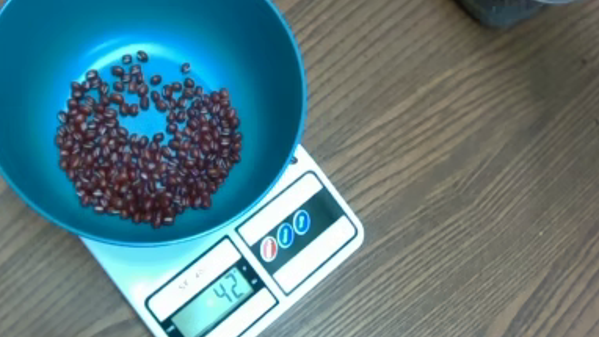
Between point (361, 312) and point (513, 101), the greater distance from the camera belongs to point (513, 101).
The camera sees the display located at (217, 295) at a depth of 31.4 cm.
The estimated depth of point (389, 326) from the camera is 35.4 cm.
